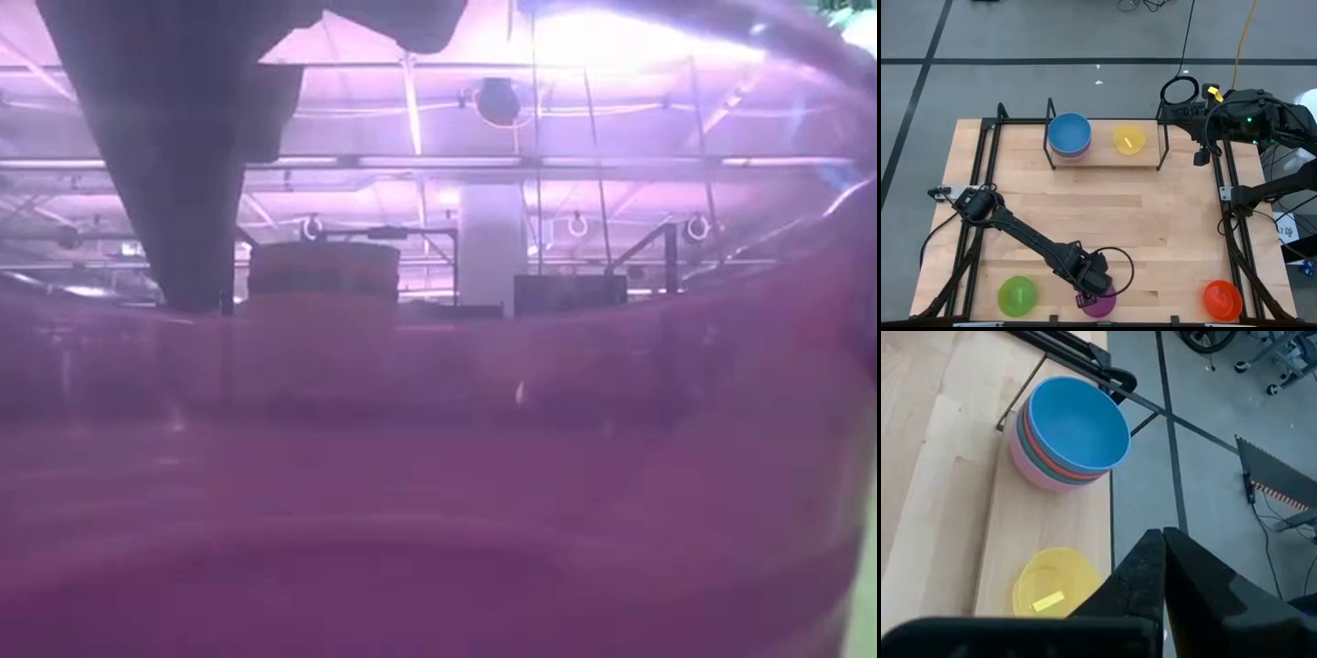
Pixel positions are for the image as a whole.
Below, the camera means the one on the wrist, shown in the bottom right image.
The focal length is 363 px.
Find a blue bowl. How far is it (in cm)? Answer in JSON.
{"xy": [1078, 422], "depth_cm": 54.4}
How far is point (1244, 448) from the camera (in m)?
2.986
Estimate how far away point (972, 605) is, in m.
0.457
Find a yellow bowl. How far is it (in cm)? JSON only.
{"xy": [1056, 585], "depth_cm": 49.2}
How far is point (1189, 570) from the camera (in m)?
0.076
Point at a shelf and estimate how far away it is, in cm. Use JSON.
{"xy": [988, 535], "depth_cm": 46.6}
